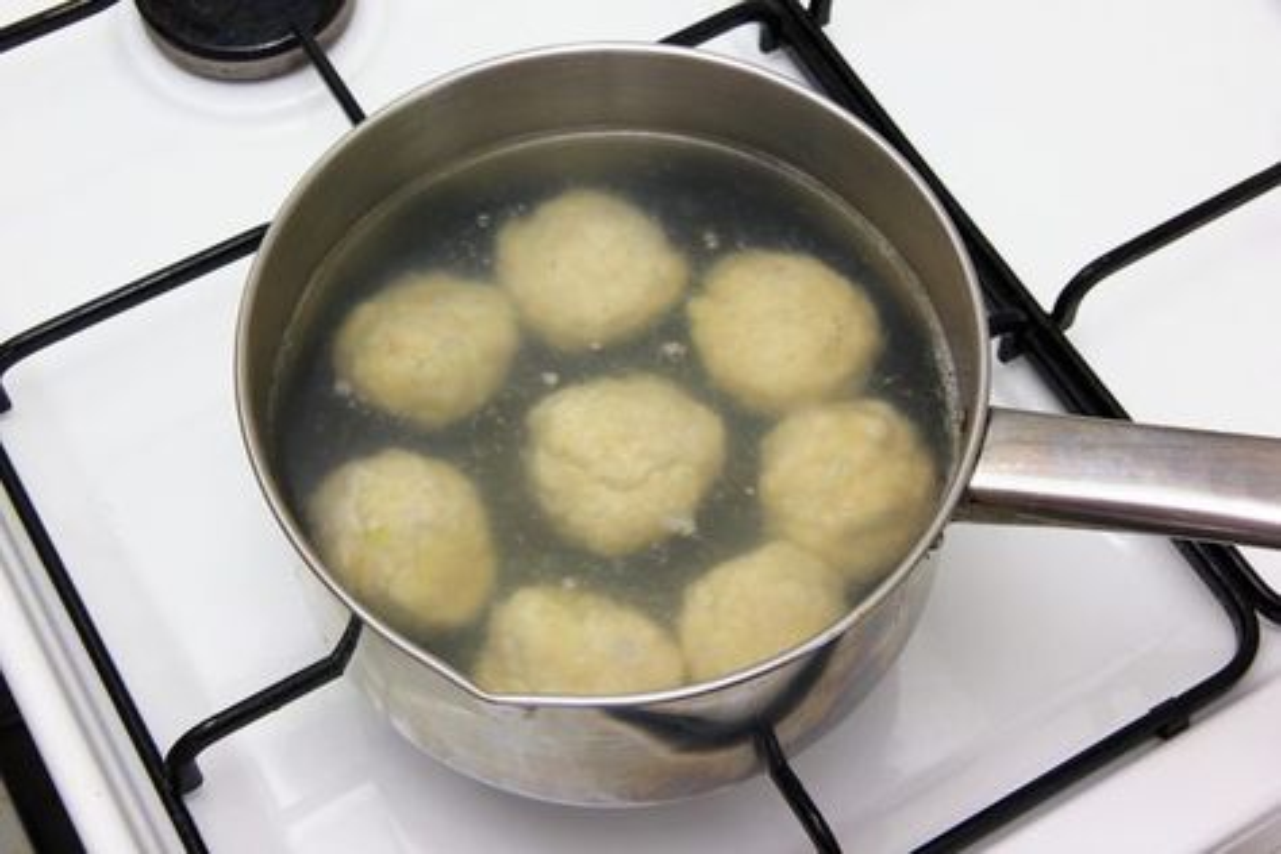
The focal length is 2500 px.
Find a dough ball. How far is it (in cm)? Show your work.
Location: (574, 647)
Opposite edges: (485, 641), (679, 655)
Apparent span = √((679 − 485)² + (655 − 641)²) = 195 px
Real span ≈ 4.7 cm
Depth = focal length × real span ÷ apparent span = 2500 × 4.7 ÷ 195 = 60.3 cm
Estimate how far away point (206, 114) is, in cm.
73.8
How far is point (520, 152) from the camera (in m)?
0.680
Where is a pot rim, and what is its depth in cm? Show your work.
Location: (687, 690)
Opposite edges: (239, 355), (985, 425)
Apparent span = √((985 − 239)² + (425 − 355)²) = 749 px
Real span ≈ 17.2 cm
Depth = focal length × real span ÷ apparent span = 2500 × 17.2 ÷ 749 = 57.4 cm
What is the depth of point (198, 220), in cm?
71.9
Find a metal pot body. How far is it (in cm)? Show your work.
Location: (655, 106)
Opposite edges: (585, 47), (649, 798)
Apparent span = √((649 − 585)² + (798 − 47)²) = 754 px
Real span ≈ 18.9 cm
Depth = focal length × real span ÷ apparent span = 2500 × 18.9 ÷ 754 = 62.7 cm
